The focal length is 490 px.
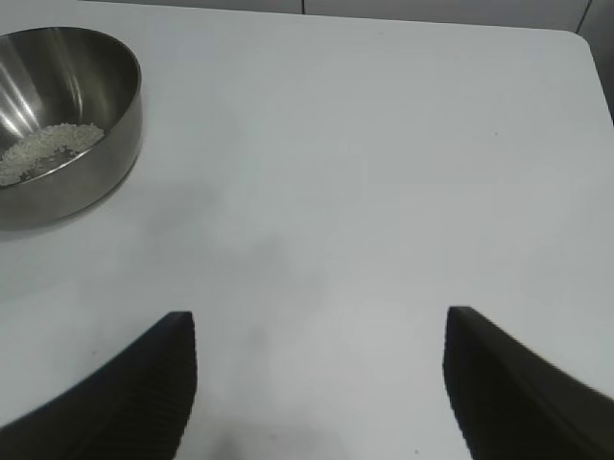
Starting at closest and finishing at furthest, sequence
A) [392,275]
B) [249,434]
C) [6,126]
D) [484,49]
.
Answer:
[249,434] → [392,275] → [6,126] → [484,49]

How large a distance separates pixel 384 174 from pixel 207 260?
0.178 metres

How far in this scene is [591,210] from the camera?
425mm

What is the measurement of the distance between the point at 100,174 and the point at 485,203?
1.053 ft

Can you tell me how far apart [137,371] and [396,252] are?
1.051ft

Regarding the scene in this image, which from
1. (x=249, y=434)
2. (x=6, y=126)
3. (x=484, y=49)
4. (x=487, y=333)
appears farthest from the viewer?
(x=484, y=49)

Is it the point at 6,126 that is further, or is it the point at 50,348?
the point at 6,126

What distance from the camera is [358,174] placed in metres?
0.453

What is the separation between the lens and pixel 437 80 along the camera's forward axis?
55.5 cm

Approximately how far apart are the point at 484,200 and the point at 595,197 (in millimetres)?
97

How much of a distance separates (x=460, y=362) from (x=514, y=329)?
0.267 meters

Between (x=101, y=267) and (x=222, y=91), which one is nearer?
(x=101, y=267)

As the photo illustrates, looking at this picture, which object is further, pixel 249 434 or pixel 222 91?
pixel 222 91

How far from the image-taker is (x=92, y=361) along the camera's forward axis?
1.087 feet

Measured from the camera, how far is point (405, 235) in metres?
0.405

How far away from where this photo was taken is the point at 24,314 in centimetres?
35.5

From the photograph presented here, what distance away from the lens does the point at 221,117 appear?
509mm

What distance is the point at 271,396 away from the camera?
316mm

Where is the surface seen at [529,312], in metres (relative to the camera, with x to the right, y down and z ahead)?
(0.158, 0.068, 0.358)

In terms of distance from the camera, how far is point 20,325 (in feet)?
1.146

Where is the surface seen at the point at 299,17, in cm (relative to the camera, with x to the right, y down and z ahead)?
(-1.4, -26.6, 65.1)

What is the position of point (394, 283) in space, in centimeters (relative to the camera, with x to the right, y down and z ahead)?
(6.4, 4.9, 37.4)

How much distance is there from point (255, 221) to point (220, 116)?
153 millimetres
